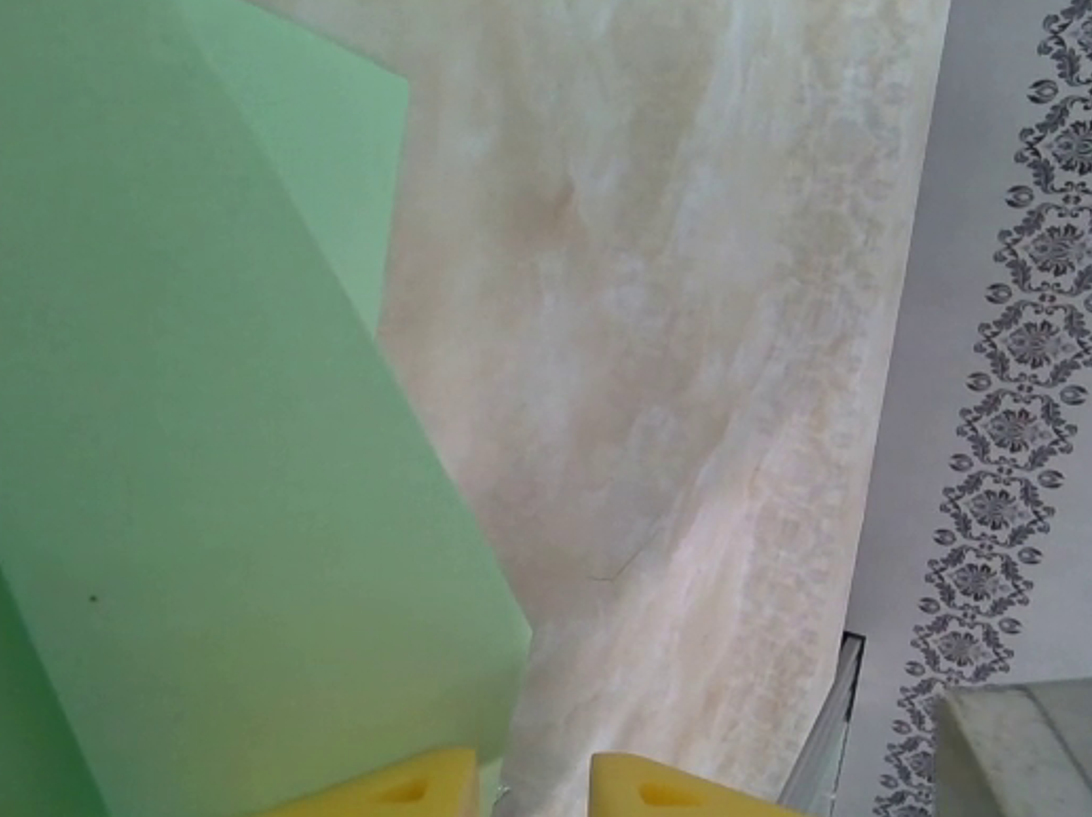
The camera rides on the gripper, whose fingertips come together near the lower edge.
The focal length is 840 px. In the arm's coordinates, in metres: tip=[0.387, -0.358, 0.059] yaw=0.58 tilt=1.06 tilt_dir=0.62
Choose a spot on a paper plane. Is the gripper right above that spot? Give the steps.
Paper plane: at (184, 459)
Where the gripper would land: (285, 682)
Error right in the picture ≈ -0.018 m
Error up in the picture ≈ 0.042 m
Picture right, in the arm's axes = (cos(yaw), sin(yaw)) = (cos(0.58), sin(0.58)) = (0.836, 0.548)
Picture up, in the arm's axes = (-sin(yaw), cos(yaw)) = (-0.548, 0.836)
Move = error right × picture right + error up × picture up = -0.018 × (0.836, 0.548) + 0.042 × (-0.548, 0.836) = (-0.038, 0.025) m
New position = tip + move = (0.387, -0.358) + (-0.038, 0.025) = (0.349, -0.333) m
Length of the move = √((-0.038)² + 0.025²) = 0.045 m
Lined up (within 0.02 m)? 0.045 ≥ 0.02, so no
